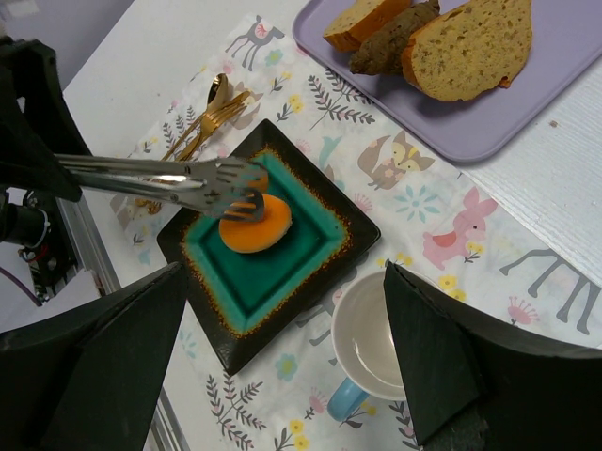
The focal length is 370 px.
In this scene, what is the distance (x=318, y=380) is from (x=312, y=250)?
0.12m

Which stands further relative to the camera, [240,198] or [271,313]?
[271,313]

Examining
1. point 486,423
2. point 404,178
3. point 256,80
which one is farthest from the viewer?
point 256,80

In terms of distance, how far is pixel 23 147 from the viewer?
0.30 m

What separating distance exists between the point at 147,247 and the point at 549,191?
18.37 inches

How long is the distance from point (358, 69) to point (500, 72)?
4.98 inches

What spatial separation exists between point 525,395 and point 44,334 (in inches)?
3.54

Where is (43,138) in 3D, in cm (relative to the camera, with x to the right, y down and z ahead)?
(-24.4, -8.8, 34.6)

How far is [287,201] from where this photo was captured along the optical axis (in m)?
0.41

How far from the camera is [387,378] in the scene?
0.798 feet

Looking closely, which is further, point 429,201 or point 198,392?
point 198,392

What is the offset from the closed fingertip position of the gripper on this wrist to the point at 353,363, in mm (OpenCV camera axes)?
(41, 72, 97)

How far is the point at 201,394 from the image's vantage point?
0.41 m

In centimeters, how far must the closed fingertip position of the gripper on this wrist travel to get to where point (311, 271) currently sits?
22.0

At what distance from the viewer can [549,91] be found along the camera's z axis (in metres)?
0.32

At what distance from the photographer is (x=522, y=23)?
1.027 feet

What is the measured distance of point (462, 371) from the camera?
0.08 meters

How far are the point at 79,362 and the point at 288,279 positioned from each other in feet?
1.01

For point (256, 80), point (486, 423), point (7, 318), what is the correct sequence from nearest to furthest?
point (486, 423) → point (256, 80) → point (7, 318)

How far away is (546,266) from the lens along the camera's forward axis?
29.0 cm

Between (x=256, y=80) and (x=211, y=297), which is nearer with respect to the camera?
(x=211, y=297)

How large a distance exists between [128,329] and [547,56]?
1.301 feet

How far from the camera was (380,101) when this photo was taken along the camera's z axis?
1.285 ft

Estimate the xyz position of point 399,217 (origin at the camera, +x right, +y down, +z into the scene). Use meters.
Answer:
(0.094, -0.013, 0.352)

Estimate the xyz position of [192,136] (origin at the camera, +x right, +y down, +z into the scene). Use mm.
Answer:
(-153, -133, 516)

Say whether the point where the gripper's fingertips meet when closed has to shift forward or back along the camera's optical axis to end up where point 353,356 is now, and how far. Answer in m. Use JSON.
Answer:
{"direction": "forward", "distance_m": 0.101}

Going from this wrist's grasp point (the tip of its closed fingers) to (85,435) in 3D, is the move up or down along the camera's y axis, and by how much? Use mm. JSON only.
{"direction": "down", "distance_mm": 27}
